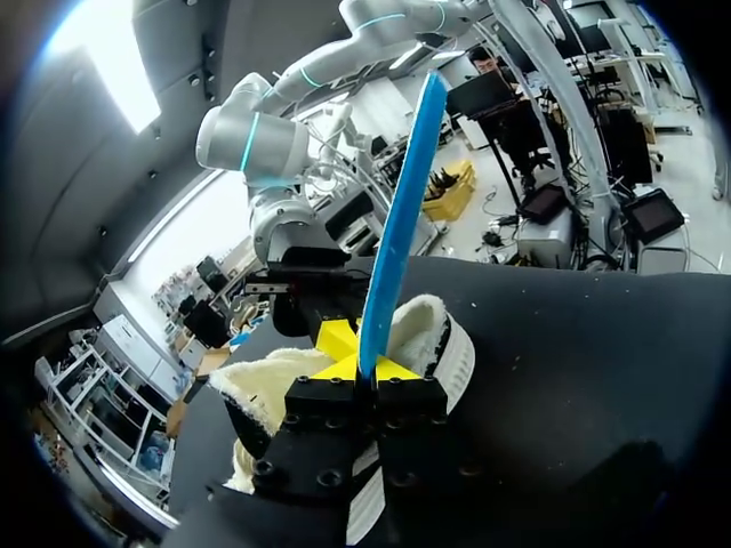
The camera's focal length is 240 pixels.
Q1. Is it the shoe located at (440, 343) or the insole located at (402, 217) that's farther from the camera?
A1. The shoe.

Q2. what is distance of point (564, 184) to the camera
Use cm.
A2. Roughly 71.2 cm.

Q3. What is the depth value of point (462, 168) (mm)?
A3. Roughly 2349 mm.

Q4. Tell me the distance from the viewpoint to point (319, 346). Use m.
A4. Roughly 0.164 m.

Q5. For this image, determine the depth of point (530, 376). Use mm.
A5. Roughly 119 mm.

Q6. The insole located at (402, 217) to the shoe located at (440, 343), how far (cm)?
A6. Roughly 10.2 cm.

